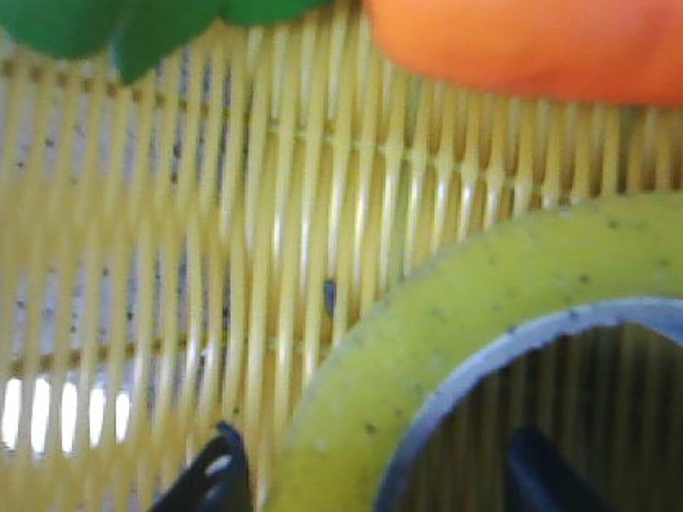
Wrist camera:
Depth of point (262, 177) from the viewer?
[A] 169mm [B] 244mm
A

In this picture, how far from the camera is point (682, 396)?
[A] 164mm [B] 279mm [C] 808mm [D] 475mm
A

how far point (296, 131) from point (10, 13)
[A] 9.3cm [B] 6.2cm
B

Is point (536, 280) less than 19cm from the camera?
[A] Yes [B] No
A

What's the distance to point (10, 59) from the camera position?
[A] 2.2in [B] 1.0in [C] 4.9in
C

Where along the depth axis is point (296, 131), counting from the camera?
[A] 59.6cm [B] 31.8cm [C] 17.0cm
C

